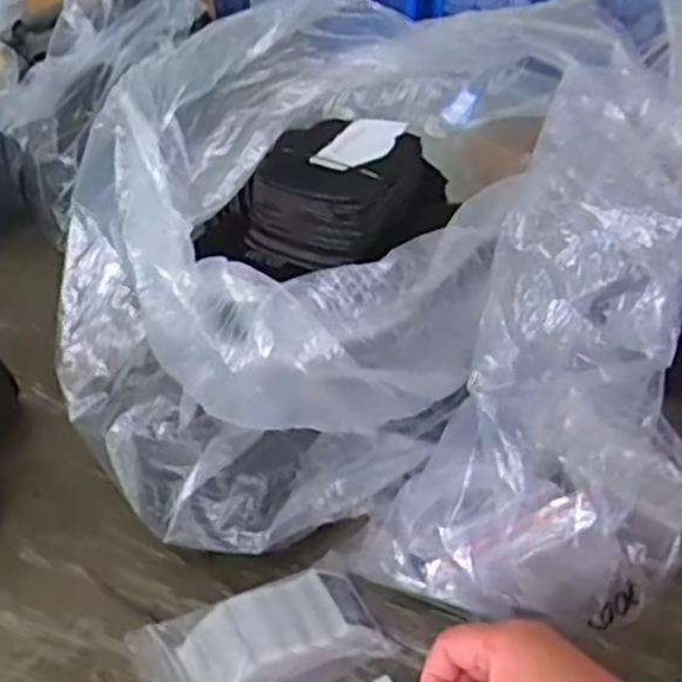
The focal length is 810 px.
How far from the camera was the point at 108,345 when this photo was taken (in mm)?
590

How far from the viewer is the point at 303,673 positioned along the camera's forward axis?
466mm

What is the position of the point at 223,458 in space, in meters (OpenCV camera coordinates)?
(-0.077, 0.077, 0.527)

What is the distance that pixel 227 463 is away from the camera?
527 mm

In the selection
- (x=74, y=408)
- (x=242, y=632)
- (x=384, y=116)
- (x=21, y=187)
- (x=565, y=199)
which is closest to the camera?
(x=565, y=199)

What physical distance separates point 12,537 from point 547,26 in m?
0.528

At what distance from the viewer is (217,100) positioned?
594 millimetres

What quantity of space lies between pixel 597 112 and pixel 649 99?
1.93 inches

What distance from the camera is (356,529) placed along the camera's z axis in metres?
0.560

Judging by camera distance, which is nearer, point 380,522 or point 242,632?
point 242,632

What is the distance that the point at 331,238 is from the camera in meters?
0.655

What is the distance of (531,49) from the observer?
575 millimetres

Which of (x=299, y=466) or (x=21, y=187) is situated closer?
(x=299, y=466)

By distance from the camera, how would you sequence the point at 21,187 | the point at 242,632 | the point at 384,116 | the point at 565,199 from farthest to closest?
the point at 21,187, the point at 384,116, the point at 242,632, the point at 565,199

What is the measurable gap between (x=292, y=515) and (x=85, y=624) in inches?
5.79

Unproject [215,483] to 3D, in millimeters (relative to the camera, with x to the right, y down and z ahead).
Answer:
(-81, 92, 522)

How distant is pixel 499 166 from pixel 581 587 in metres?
0.495

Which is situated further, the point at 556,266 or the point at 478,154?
the point at 478,154

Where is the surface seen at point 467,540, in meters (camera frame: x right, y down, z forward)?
(0.072, 0.112, 0.450)

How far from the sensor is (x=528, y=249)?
0.436m

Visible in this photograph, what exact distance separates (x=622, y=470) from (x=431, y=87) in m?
0.384

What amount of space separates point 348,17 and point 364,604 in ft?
1.232

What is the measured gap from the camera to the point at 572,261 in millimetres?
421
